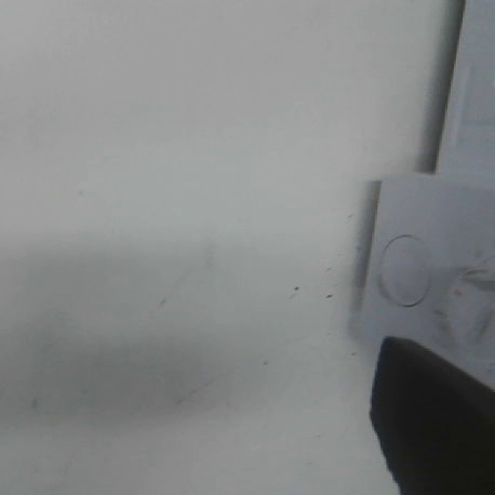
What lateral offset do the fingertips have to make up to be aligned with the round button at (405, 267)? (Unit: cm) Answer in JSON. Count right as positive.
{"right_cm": 12.0}
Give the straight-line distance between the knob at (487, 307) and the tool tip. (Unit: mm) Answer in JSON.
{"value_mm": 154}
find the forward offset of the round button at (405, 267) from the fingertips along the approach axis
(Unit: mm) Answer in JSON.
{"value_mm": 156}
